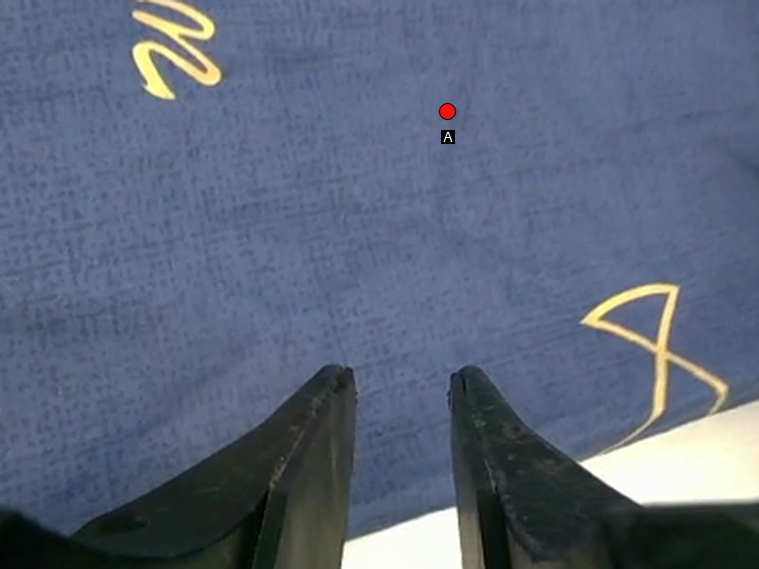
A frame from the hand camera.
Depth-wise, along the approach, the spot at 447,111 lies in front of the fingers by 14 cm.
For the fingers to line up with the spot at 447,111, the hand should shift 1 cm right.
